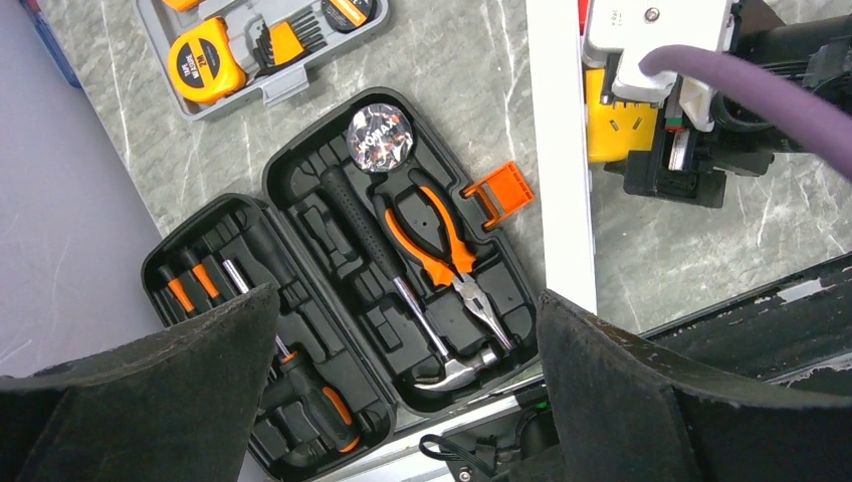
What is the separation between the fingertips and the long white power strip? No need to be exact.
~16 cm.
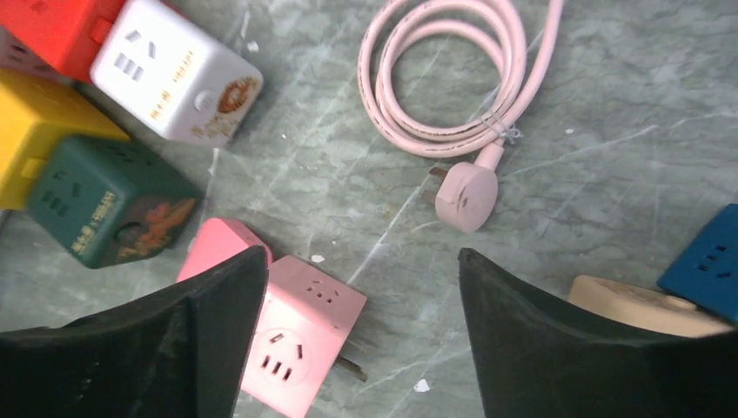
What is the separation between the fingertips and the green cube seen at (114, 200)? No need to be exact.
~14 cm.
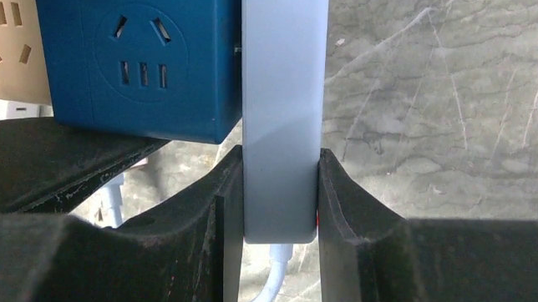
What is the separation between the fingertips and the dark-blue cube adapter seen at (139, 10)? No need to be exact.
~8 cm.
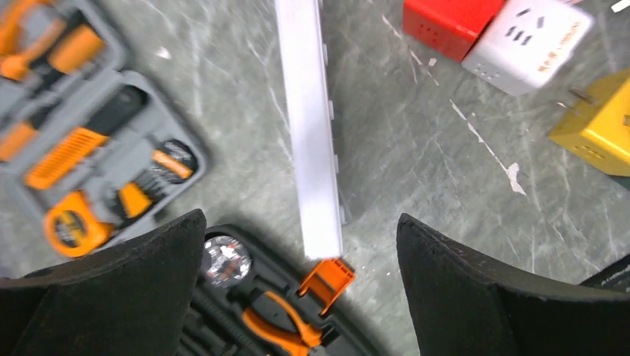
What is the separation between the fingertips and the red cube seen at (447, 22)? No need to be exact.
~18 cm.
